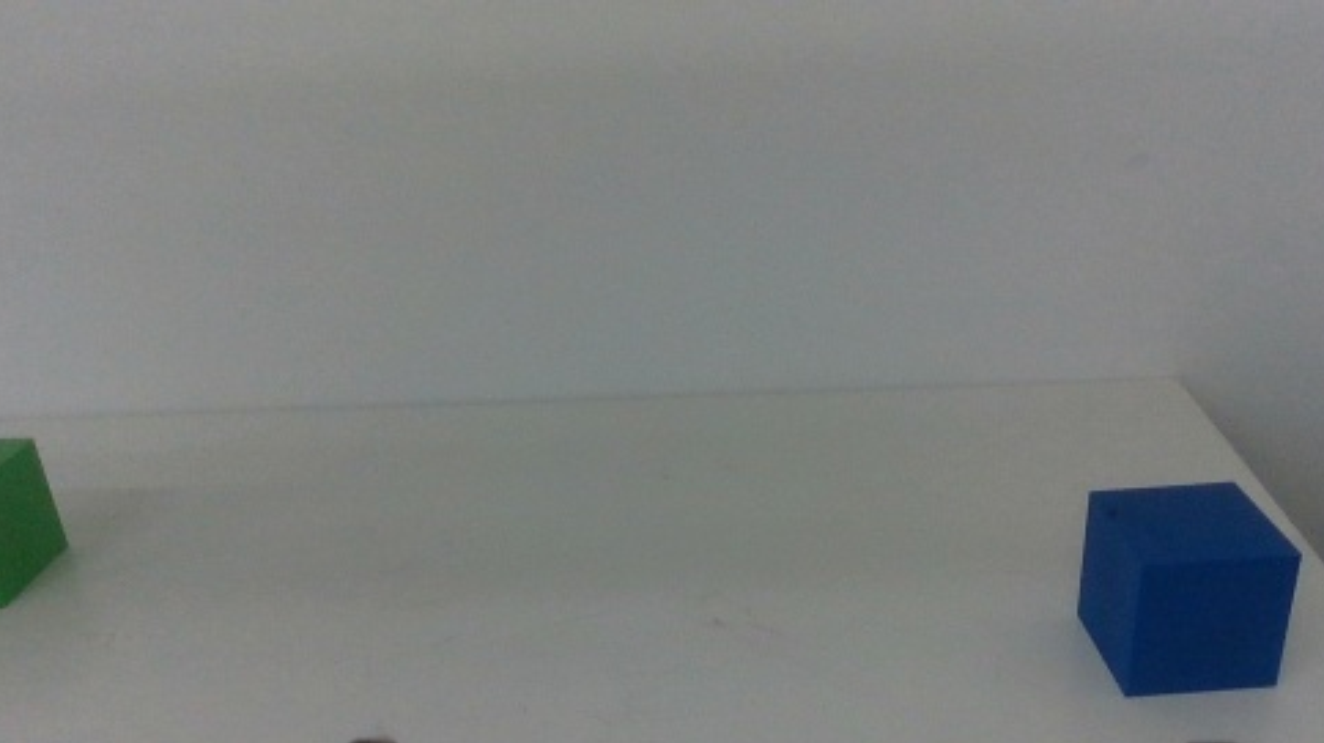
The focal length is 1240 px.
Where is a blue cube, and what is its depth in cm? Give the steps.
Pixel: (1191, 582)
Edge pixels: (1081, 589), (1295, 589)
Size in pixels = 1295 - 1081 = 214 px
Actual size ≈ 6.9 cm
Depth = focal length · actual size / size in pixels = 1240 · 6.9 / 214 = 40.0 cm
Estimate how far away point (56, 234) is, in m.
0.63
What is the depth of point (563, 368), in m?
0.65
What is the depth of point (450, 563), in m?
0.51
